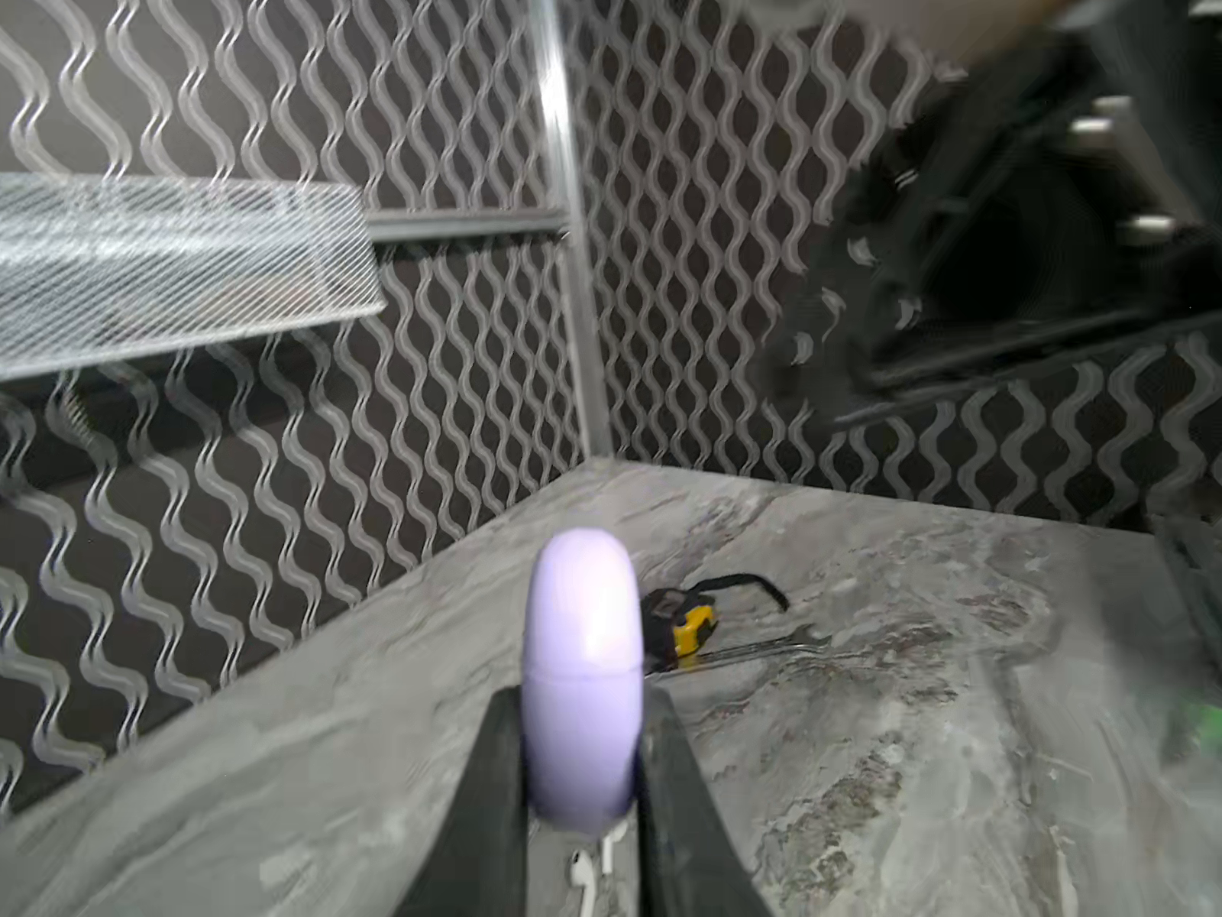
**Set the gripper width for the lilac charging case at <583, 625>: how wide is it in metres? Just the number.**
0.019

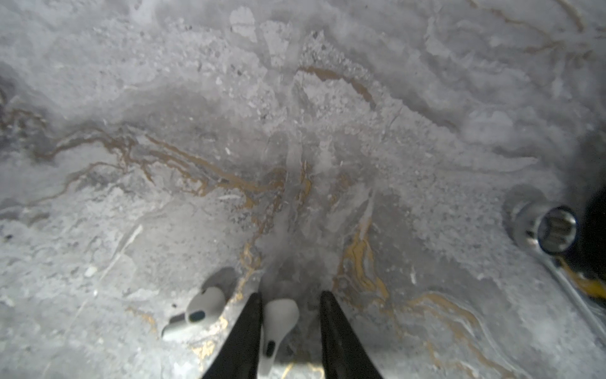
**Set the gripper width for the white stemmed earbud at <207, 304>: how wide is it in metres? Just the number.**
0.010

